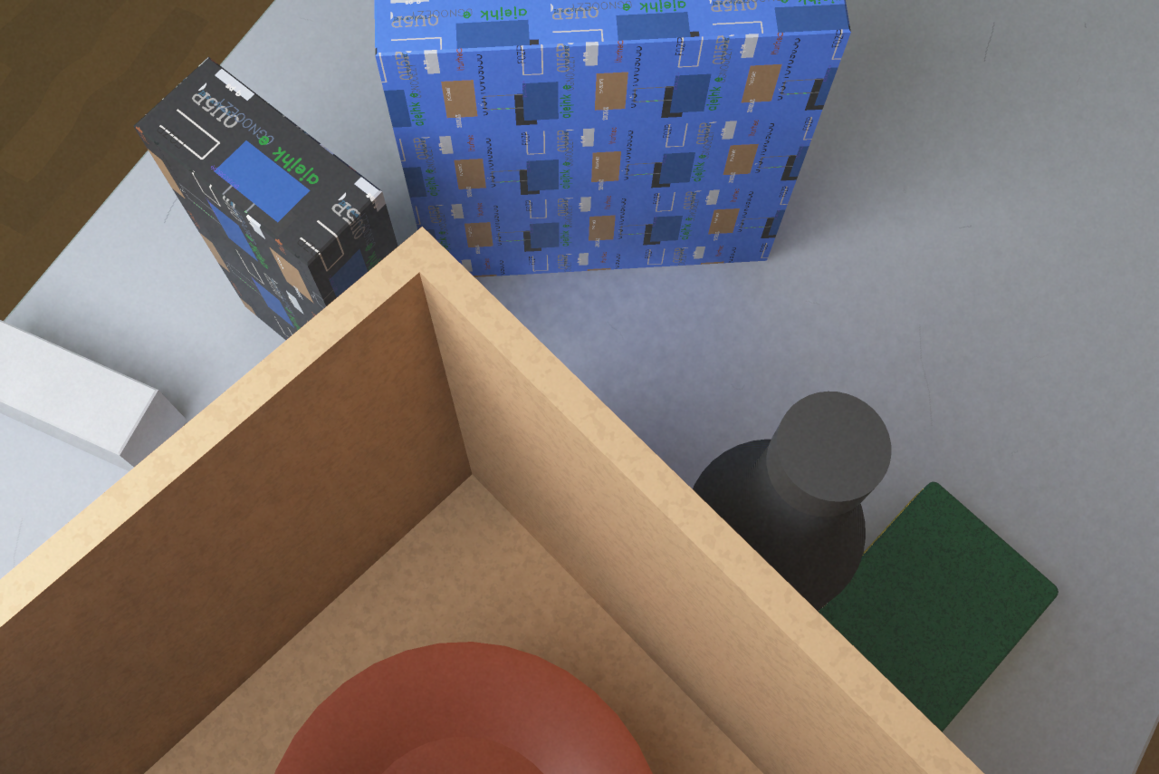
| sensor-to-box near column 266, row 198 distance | 41.9 centimeters. |
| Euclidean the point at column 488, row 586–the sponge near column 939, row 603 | 19.1 centimeters. |
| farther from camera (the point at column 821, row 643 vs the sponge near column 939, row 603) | The sponge near column 939, row 603. |
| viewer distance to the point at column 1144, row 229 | 60.1 centimeters. |
